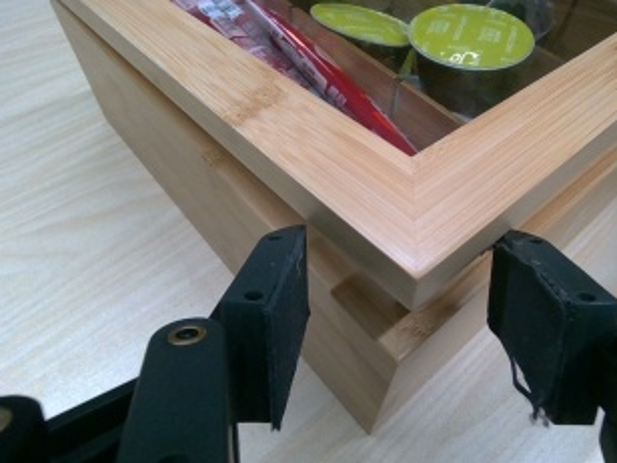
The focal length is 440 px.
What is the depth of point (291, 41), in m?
0.180
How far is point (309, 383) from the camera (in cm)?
17.2
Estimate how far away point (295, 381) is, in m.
0.172
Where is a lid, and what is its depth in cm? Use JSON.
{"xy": [469, 37], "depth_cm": 18.0}
